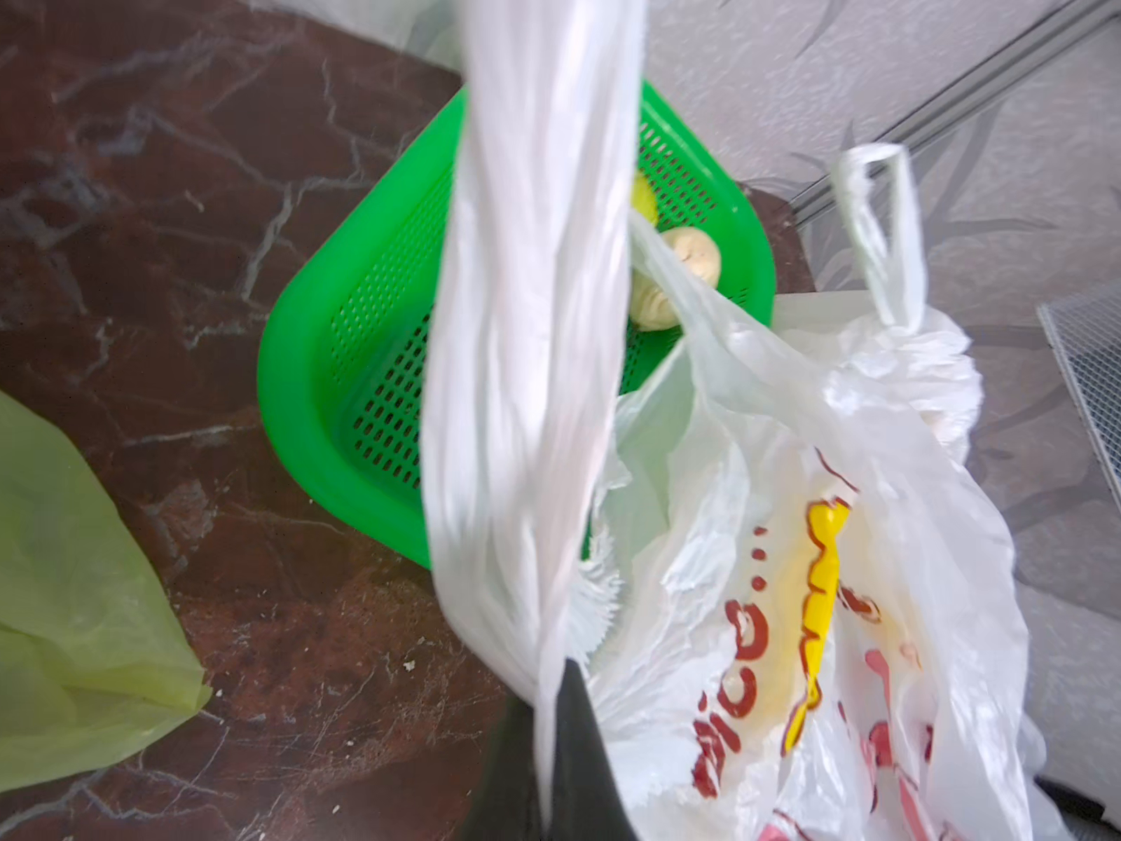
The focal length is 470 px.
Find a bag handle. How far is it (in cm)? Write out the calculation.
Position in the image: (893, 267)
Edge pixels: (853, 247), (921, 231)
Size in pixels = sqrt((921 - 853)**2 + (247 - 231)**2) = 70 px
Real size ~ 4.0 cm
Depth = focal length * real size / size in pixels = 470 * 4.0 / 70 = 26.9 cm
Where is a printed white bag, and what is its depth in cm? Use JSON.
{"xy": [874, 331], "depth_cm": 30.0}
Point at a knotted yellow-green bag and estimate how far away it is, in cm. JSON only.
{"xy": [38, 667], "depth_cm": 15.8}
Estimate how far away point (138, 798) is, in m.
0.196
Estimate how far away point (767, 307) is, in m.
0.388
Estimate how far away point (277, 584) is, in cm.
24.1
